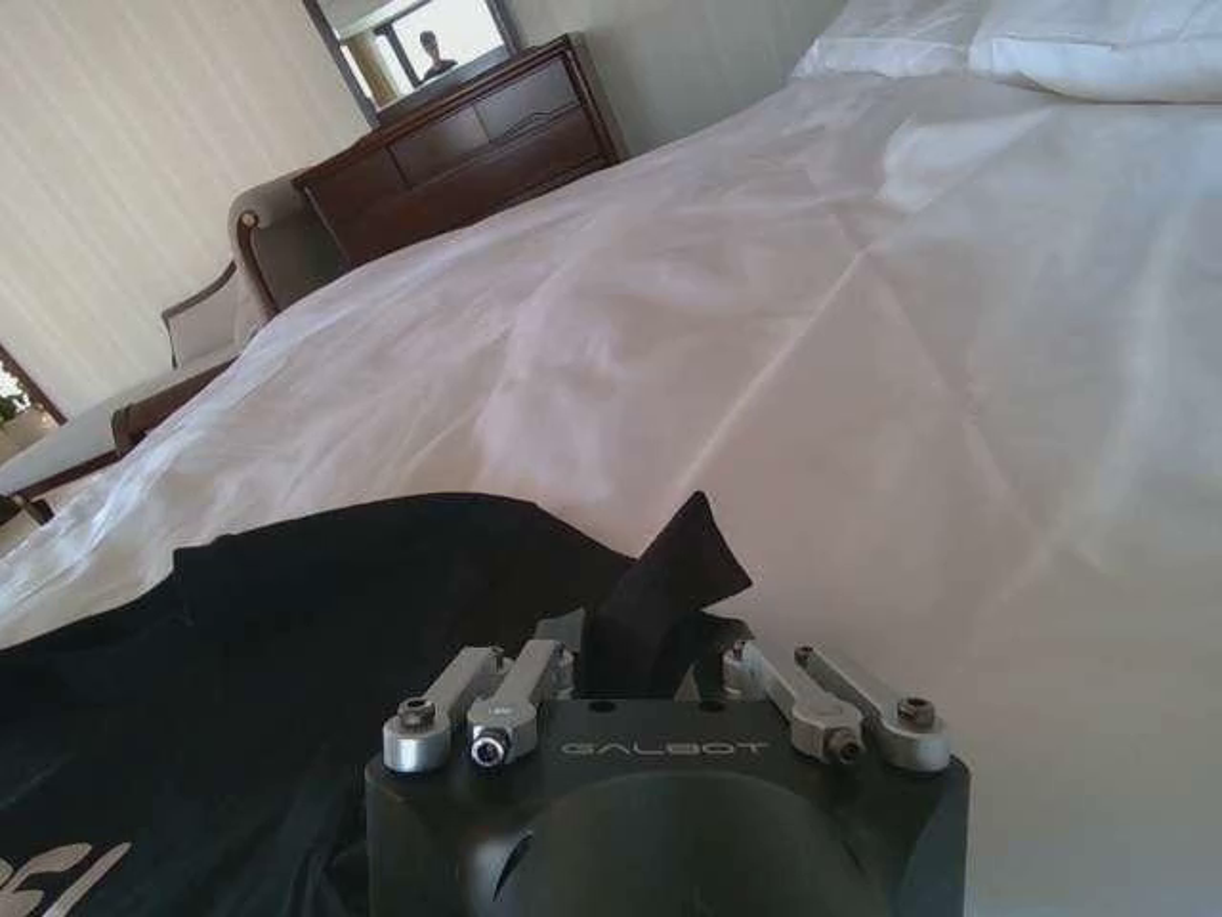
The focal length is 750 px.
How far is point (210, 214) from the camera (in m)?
3.349
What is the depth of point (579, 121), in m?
2.608
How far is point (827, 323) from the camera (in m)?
0.376
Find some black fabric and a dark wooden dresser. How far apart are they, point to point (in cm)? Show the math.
Black fabric: pixel (197, 725), depth ≈ 33.9 cm
Dark wooden dresser: pixel (527, 128), depth ≈ 263.3 cm
Offset across the image ≈ 131.0 cm
Depth offset = 263.3 - 33.9 = 229.4 cm
Distance = √(offset across the image² + depth offset²) = √(131.0² + 229.4²) = 264.2 cm
